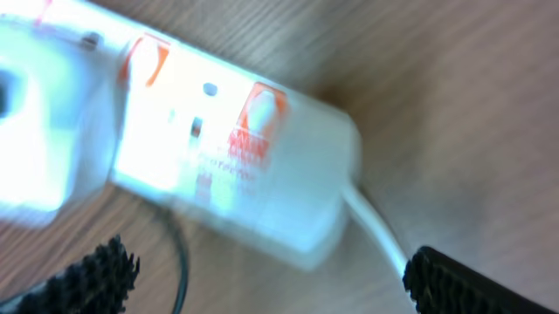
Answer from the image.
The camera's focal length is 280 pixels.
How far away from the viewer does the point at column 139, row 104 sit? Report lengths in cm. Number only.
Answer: 12.1
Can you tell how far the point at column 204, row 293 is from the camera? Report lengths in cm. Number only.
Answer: 17.4
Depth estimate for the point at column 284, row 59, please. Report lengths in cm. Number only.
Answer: 13.6
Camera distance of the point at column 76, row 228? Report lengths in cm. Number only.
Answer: 17.4
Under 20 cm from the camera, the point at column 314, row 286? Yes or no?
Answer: yes
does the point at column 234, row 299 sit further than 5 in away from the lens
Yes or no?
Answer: yes
